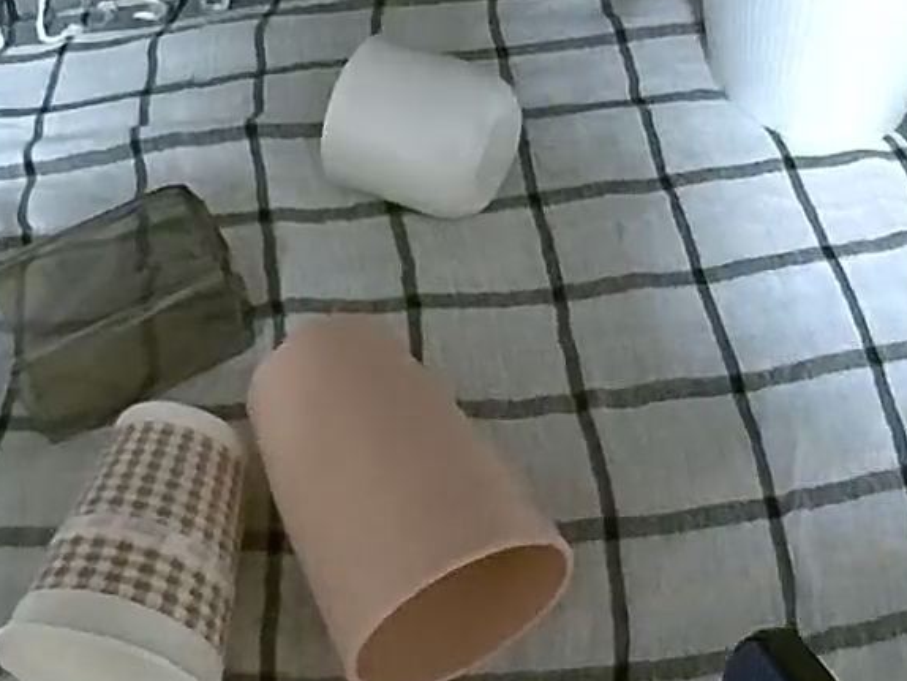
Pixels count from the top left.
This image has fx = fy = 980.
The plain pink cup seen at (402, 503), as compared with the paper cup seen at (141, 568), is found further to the right in the image.
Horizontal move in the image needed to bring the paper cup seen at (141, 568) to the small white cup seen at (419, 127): right.
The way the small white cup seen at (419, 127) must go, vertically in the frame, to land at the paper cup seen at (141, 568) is down.
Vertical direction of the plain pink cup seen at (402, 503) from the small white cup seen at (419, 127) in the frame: down
